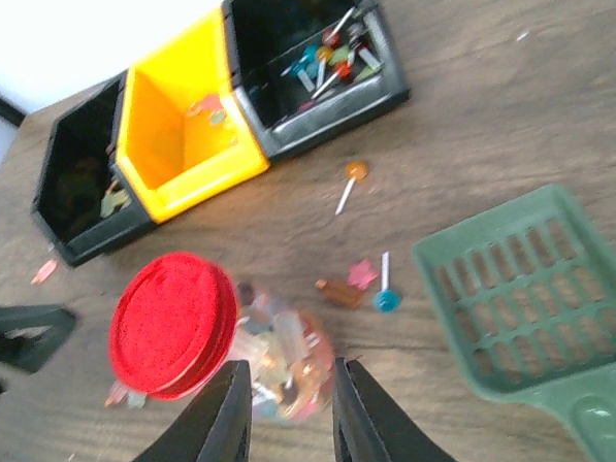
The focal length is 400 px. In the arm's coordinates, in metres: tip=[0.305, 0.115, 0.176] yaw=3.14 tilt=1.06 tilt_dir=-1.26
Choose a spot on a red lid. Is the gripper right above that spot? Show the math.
Red lid: pixel (172, 331)
Spot straight below the gripper: (431, 438)
Gap right in the picture ≈ -0.073 m
Gap up in the picture ≈ 0.033 m
Picture right, in the arm's axes = (cos(yaw), sin(yaw)) = (cos(3.14), sin(3.14)) = (-1.000, 0.002)
Picture up, in the arm's axes = (-sin(yaw), cos(yaw)) = (-0.002, -1.000)
Move = gap right × picture right + gap up × picture up = -0.073 × (-1.000, 0.002) + 0.033 × (-0.002, -1.000) = (0.073, -0.033) m
Goal = tip + move = (0.305, 0.115) + (0.073, -0.033) = (0.378, 0.082) m
Length of the move = √(0.073² + (-0.033)²) = 0.080 m
Lined up (within 0.02 m)? 0.080 ≥ 0.02, so no
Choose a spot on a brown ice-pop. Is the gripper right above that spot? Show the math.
Brown ice-pop: pixel (337, 290)
Spot straight below the gripper: (431, 438)
Gap right in the picture ≈ -0.047 m
Gap up in the picture ≈ 0.095 m
Picture right, in the arm's axes = (cos(yaw), sin(yaw)) = (cos(3.14), sin(3.14)) = (-1.000, 0.002)
Picture up, in the arm's axes = (-sin(yaw), cos(yaw)) = (-0.002, -1.000)
Move = gap right × picture right + gap up × picture up = -0.047 × (-1.000, 0.002) + 0.095 × (-0.002, -1.000) = (0.047, -0.095) m
Goal = tip + move = (0.305, 0.115) + (0.047, -0.095) = (0.352, 0.020) m
Length of the move = √(0.047² + (-0.095)²) = 0.106 m
Lined up (within 0.02 m)? 0.106 ≥ 0.02, so no
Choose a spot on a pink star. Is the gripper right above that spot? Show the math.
Pink star: pixel (362, 274)
Spot straight below the gripper: (431, 438)
Gap right in the picture ≈ -0.028 m
Gap up in the picture ≈ 0.103 m
Picture right, in the arm's axes = (cos(yaw), sin(yaw)) = (cos(3.14), sin(3.14)) = (-1.000, 0.002)
Picture up, in the arm's axes = (-sin(yaw), cos(yaw)) = (-0.002, -1.000)
Move = gap right × picture right + gap up × picture up = -0.028 × (-1.000, 0.002) + 0.103 × (-0.002, -1.000) = (0.028, -0.103) m
Goal = tip + move = (0.305, 0.115) + (0.028, -0.103) = (0.333, 0.012) m
Length of the move = √(0.028² + (-0.103)²) = 0.107 m
Lined up (within 0.02 m)? 0.107 ≥ 0.02, so no
